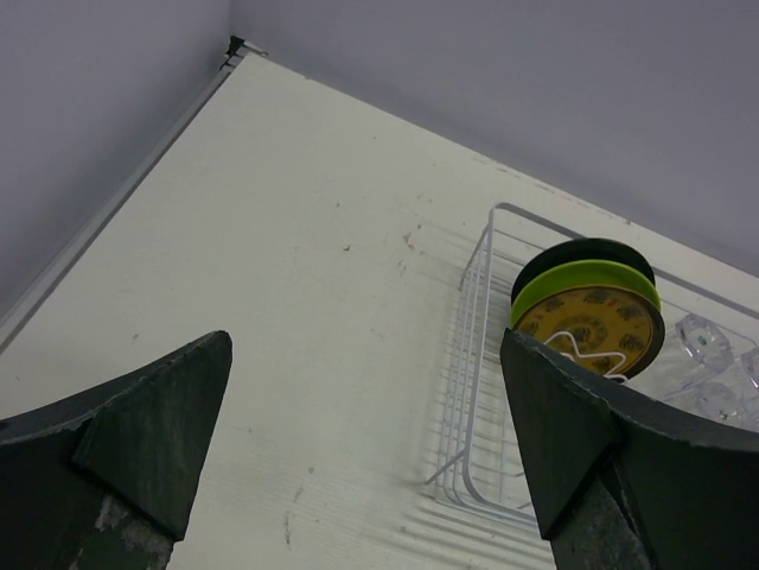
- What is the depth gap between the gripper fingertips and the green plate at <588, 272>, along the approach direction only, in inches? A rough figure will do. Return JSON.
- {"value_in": 9}
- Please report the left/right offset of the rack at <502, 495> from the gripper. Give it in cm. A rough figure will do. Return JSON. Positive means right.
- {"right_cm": 12}
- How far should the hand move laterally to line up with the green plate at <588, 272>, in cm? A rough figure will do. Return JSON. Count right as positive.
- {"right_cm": 21}
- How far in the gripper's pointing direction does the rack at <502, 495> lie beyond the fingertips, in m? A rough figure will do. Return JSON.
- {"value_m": 0.06}
